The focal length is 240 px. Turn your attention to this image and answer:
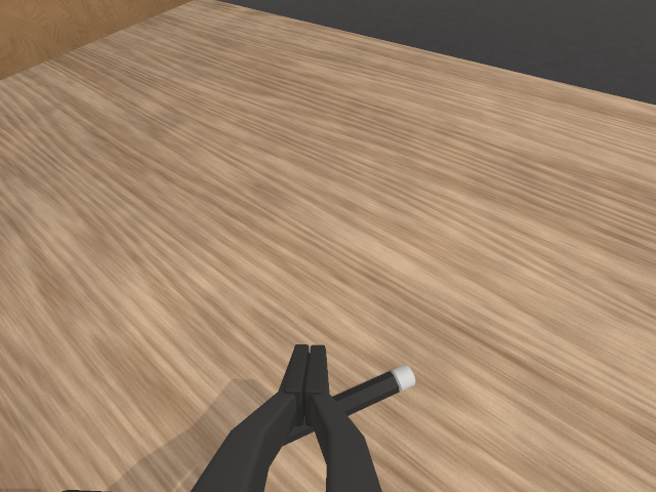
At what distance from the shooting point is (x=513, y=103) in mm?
228

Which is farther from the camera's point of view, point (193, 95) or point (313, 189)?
point (193, 95)

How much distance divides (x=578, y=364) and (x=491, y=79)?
268mm

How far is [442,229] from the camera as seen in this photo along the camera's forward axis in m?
0.16

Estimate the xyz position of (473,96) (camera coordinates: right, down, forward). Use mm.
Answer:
(141, -145, 235)

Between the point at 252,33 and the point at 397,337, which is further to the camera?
the point at 252,33

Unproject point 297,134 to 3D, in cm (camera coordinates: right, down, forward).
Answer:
(-2.7, -9.9, 21.5)

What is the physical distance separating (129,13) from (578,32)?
2.63 m

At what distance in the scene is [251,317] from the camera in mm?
136

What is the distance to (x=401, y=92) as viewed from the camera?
24.3 centimetres

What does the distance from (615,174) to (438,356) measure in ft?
0.65

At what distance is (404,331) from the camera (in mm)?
129

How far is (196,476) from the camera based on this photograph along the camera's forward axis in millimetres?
103

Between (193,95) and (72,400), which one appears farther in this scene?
(193,95)

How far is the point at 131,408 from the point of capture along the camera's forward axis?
0.381ft

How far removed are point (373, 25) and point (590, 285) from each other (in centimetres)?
239.8

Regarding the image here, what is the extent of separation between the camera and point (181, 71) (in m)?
0.28
